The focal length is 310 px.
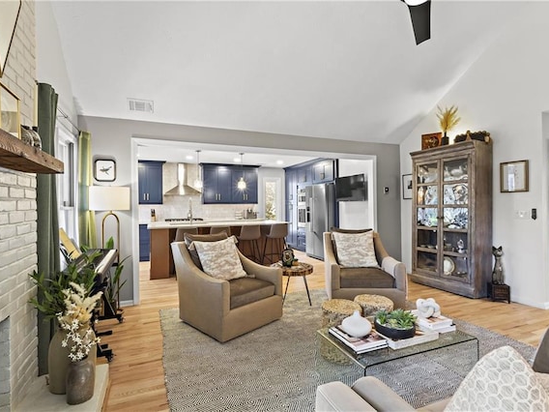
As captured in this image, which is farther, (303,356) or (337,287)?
(337,287)

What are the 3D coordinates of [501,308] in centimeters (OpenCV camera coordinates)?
(268, 120, 367)

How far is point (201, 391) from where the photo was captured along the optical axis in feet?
6.81

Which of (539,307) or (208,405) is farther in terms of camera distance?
(539,307)

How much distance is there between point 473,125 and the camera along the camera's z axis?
14.4 feet

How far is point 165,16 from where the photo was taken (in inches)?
113

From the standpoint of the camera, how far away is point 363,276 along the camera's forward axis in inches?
136

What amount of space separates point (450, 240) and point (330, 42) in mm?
3117

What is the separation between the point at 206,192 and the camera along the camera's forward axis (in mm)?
8244

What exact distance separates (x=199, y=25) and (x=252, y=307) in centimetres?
278

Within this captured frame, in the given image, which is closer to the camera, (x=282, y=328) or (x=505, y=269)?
(x=282, y=328)

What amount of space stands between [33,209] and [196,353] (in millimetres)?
1624

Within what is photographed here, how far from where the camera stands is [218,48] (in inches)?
129

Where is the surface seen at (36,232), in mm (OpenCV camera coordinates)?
(-1579, 176, 2050)

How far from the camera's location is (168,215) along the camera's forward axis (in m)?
8.00

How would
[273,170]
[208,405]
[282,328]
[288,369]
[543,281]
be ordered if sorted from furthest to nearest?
1. [273,170]
2. [543,281]
3. [282,328]
4. [288,369]
5. [208,405]

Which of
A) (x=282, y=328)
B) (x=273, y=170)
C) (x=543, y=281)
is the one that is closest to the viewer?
(x=282, y=328)

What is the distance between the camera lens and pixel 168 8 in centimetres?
281

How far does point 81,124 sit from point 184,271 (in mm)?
2287

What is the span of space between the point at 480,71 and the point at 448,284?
9.68 feet

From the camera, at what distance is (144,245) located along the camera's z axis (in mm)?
7280

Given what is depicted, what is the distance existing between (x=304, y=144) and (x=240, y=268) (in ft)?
8.24

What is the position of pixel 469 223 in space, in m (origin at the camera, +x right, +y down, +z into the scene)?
(2.56, 0.23, 4.09)
